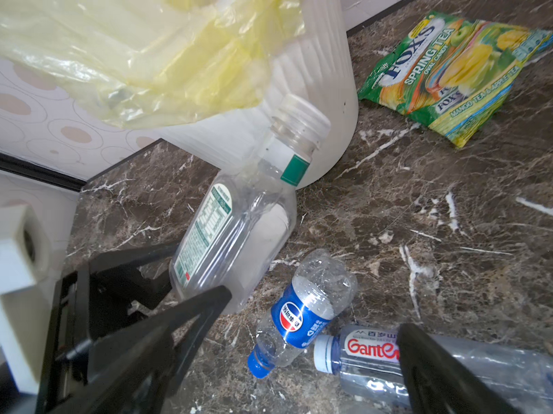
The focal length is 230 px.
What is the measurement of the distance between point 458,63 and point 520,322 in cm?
24.7

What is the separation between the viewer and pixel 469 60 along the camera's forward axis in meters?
0.24

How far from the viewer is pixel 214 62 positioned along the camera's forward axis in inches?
5.61

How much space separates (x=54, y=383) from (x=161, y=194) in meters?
0.42

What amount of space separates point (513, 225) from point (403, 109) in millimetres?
161

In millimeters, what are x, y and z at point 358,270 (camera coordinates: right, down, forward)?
(98, 71, 271)

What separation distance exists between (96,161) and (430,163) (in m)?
0.82

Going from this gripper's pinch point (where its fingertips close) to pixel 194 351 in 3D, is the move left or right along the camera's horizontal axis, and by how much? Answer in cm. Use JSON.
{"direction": "left", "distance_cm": 5.8}

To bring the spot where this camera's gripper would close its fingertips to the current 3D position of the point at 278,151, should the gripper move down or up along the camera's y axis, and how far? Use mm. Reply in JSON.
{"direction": "up", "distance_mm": 84}

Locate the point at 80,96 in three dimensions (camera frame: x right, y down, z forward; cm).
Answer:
(-11.9, -6.3, 14.6)

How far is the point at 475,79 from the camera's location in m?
0.23

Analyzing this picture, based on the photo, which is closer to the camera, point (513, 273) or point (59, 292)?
point (59, 292)

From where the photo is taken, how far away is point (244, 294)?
176mm

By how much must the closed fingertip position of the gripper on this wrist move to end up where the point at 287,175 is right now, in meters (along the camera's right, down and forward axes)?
(0.005, -0.070, 0.062)

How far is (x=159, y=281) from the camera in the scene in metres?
0.21

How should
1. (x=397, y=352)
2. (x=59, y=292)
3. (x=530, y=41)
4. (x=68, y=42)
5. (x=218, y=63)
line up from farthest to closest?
(x=530, y=41) > (x=397, y=352) > (x=59, y=292) > (x=218, y=63) > (x=68, y=42)

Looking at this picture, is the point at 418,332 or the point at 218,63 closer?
the point at 418,332

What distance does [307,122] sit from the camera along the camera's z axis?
0.15m

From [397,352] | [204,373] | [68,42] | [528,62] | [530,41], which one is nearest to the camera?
[68,42]

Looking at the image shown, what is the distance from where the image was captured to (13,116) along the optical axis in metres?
0.53

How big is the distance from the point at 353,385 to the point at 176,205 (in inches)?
16.13

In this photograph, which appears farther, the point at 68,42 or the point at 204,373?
the point at 204,373

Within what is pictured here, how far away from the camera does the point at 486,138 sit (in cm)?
24.1

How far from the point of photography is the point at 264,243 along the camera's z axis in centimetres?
16.0

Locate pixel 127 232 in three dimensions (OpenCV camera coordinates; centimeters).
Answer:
(-33.2, 5.4, 53.3)

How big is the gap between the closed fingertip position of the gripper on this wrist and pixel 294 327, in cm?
15.6

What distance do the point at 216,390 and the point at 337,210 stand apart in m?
0.28
